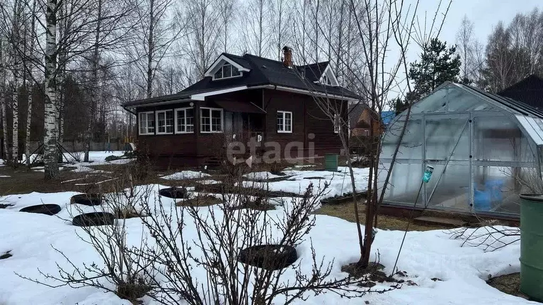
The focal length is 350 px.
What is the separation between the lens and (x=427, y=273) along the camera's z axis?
397cm

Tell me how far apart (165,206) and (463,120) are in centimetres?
641

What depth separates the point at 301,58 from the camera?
15.6 ft

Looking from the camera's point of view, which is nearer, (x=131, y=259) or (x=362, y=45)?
(x=131, y=259)

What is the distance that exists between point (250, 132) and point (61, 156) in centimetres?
1268

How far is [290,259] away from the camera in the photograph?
4.27m

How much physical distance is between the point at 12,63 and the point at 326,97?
2118 centimetres

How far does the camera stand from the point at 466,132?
22.6 feet

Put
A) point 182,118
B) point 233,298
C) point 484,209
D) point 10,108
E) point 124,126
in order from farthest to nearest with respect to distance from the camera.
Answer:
point 124,126, point 10,108, point 182,118, point 484,209, point 233,298

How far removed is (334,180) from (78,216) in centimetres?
749

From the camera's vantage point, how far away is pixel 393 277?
3895 mm

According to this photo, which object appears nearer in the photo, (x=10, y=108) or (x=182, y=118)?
(x=182, y=118)

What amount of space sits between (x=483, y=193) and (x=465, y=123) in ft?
4.64

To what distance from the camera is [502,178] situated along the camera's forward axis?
6.58 metres

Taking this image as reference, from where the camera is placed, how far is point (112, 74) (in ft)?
47.6

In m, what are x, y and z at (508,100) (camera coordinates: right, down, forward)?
(5.18, -1.14, 7.65)

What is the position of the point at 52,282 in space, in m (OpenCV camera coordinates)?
(-2.32, 1.38, 3.70)

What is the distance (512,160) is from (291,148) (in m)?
13.8

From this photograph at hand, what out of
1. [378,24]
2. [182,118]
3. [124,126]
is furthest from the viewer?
[124,126]

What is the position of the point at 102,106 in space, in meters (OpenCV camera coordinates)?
(-15.48, -4.19, 31.94)

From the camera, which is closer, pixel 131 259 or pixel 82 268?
pixel 131 259

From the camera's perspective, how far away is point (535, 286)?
3.39 metres

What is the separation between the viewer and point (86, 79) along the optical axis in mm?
20328
